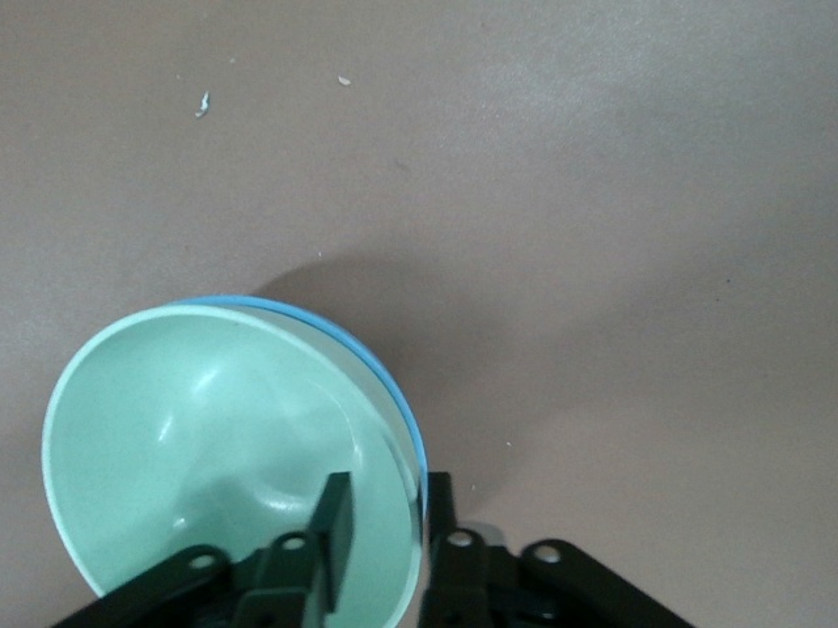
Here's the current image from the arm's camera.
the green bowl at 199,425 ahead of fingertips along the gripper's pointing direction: 35 mm
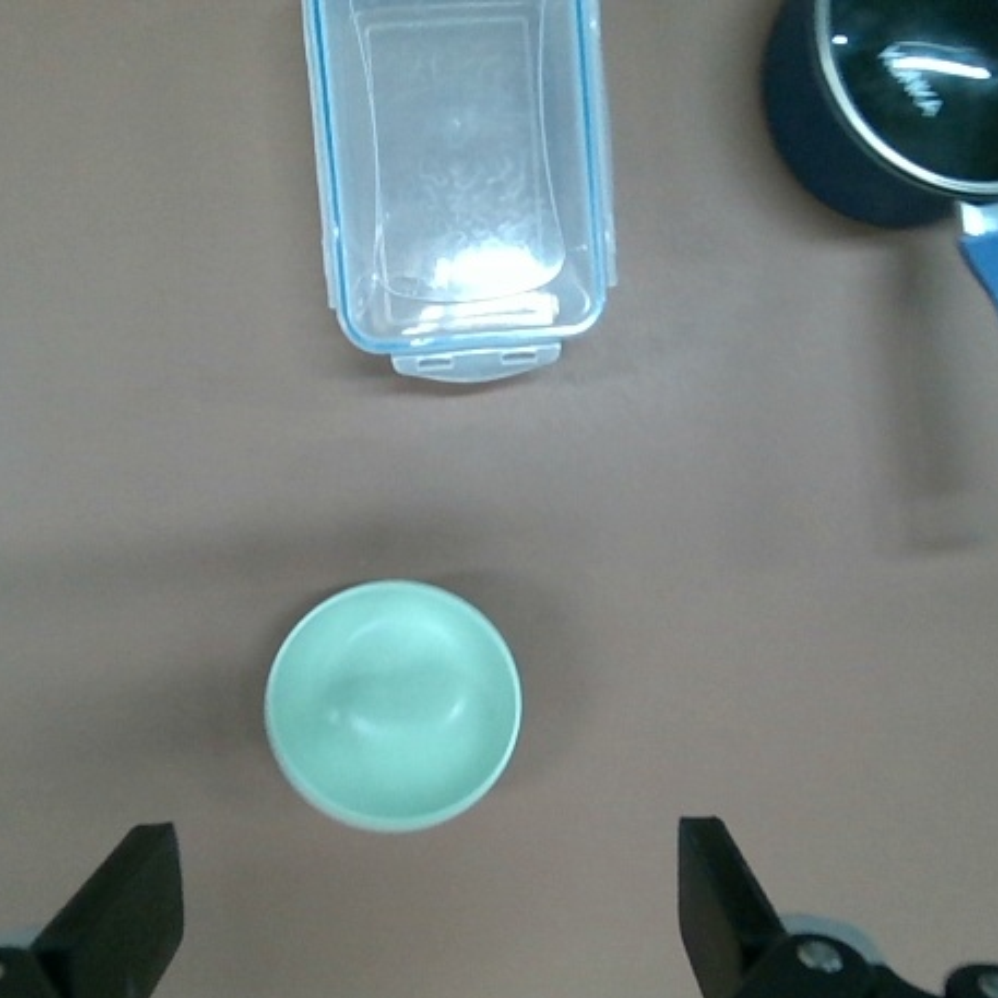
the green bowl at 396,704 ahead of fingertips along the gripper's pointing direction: 309 mm
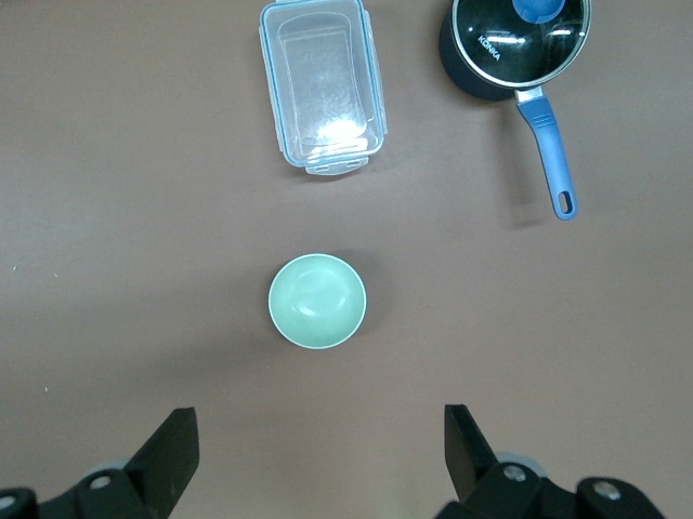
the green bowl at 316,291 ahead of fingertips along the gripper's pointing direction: 442 mm
